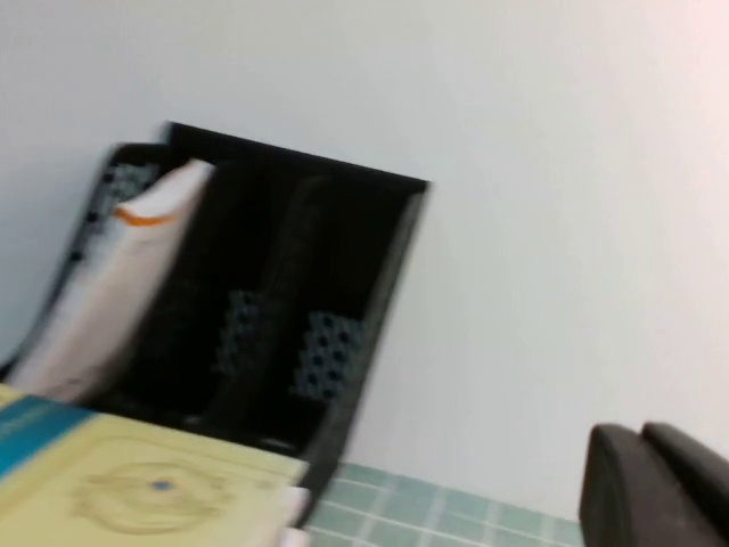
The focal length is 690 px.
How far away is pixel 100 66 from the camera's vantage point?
602 mm

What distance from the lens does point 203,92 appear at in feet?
1.925

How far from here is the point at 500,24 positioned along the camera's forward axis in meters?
0.533

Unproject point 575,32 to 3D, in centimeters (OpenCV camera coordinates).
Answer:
(16.6, -18.8, 52.3)

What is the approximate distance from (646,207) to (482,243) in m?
0.124

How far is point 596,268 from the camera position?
53.8cm

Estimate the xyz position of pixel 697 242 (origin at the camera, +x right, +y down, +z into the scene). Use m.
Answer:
(0.257, -0.030, 0.523)

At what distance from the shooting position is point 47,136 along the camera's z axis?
616mm

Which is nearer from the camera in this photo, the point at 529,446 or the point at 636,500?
the point at 636,500

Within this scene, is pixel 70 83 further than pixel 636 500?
Yes

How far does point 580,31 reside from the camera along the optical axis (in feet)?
1.713

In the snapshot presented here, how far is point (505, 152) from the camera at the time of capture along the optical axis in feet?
1.780

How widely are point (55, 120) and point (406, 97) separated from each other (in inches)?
12.27

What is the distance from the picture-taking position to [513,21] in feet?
1.743

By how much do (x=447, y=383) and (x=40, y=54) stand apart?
0.455 m

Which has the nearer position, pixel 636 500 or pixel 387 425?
pixel 636 500

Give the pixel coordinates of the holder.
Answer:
[330, 262]

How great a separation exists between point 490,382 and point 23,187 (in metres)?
0.446
